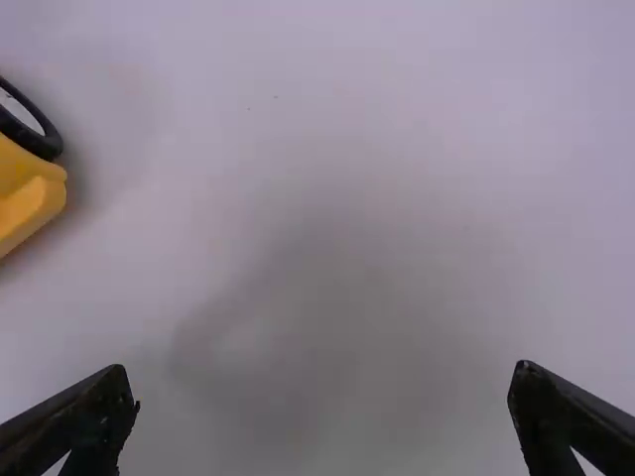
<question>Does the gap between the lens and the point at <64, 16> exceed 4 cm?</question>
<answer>Yes.</answer>
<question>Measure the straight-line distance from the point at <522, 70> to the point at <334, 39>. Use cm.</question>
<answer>About 5.8 cm.</answer>
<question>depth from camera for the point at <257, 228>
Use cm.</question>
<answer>About 11.0 cm.</answer>
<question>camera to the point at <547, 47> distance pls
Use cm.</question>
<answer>About 11.8 cm.</answer>
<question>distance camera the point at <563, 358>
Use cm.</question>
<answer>About 12.3 cm.</answer>
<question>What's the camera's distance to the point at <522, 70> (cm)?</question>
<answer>About 11.7 cm.</answer>
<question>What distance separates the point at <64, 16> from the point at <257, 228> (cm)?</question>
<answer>About 7.5 cm.</answer>
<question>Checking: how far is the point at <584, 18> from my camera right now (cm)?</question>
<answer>About 11.9 cm.</answer>
